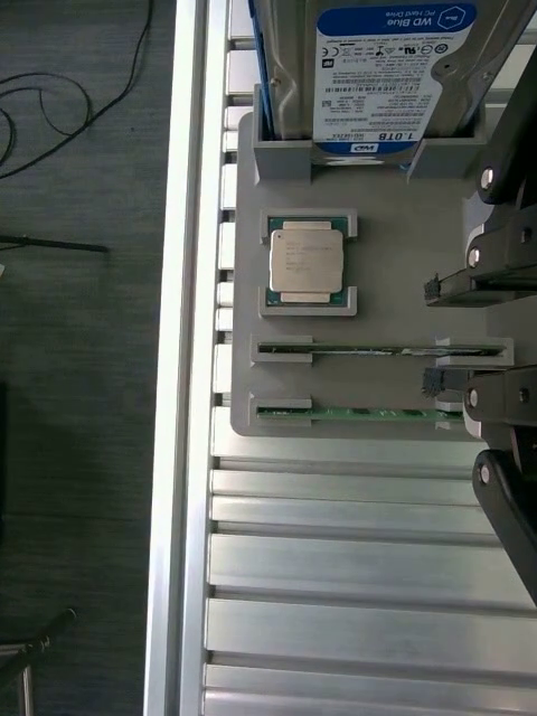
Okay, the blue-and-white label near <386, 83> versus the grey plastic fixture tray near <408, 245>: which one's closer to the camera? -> For the blue-and-white label near <386, 83> versus the grey plastic fixture tray near <408, 245>, closer to the camera is the blue-and-white label.
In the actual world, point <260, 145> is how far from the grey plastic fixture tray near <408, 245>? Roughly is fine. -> The real-world distance between point <260, 145> and the grey plastic fixture tray near <408, 245> is approximately 11 centimeters.
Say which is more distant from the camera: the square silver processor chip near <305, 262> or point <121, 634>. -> When the square silver processor chip near <305, 262> and point <121, 634> are compared by camera distance, the farther is point <121, 634>.
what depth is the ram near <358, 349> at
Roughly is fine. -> Measured from the camera, the ram near <358, 349> is 25 centimeters away.
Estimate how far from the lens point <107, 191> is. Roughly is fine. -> The camera depth at point <107, 191> is 120 centimeters.
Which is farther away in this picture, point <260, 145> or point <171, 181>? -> In terms of distance to the camera, between point <260, 145> and point <171, 181> the larger belongs to point <171, 181>.
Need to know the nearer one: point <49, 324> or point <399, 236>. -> Comparing point <49, 324> and point <399, 236>, the smaller distance from the camera belongs to point <399, 236>.
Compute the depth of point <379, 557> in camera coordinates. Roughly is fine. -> The estimated depth of point <379, 557> from the camera is 27 centimeters.
